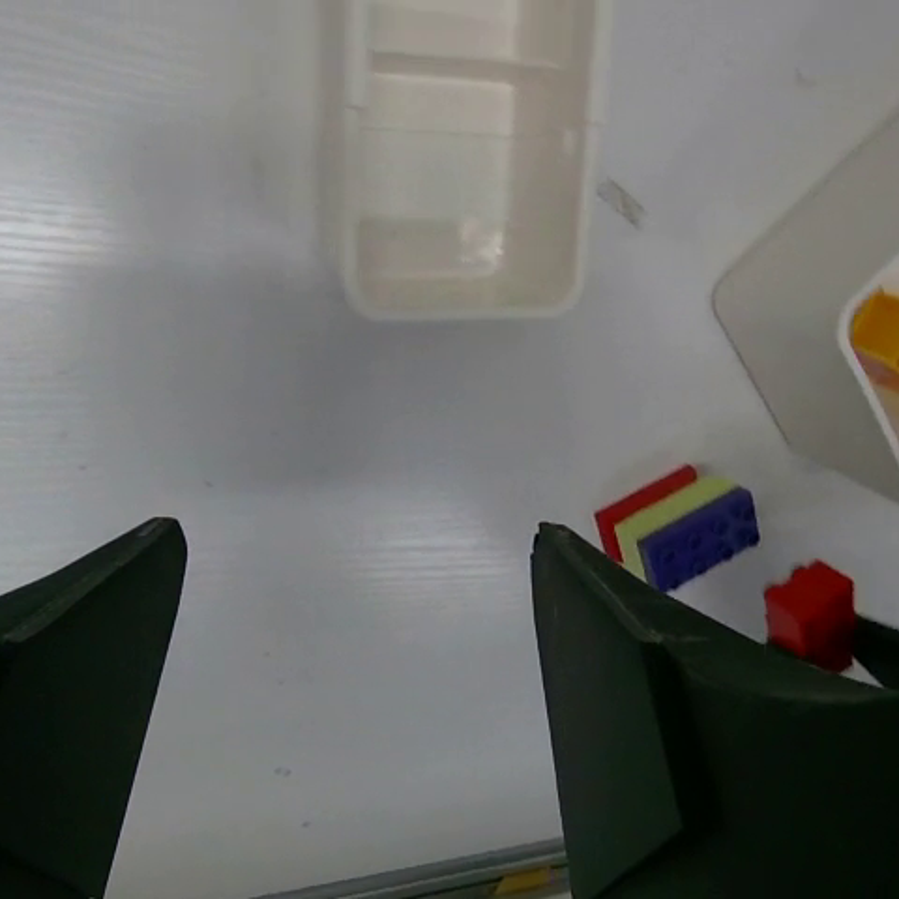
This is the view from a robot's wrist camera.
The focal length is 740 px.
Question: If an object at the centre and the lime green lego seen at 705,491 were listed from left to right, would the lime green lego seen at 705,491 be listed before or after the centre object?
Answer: after

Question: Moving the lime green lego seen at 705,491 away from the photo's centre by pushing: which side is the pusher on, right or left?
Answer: left

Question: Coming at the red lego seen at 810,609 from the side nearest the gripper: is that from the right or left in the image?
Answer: left

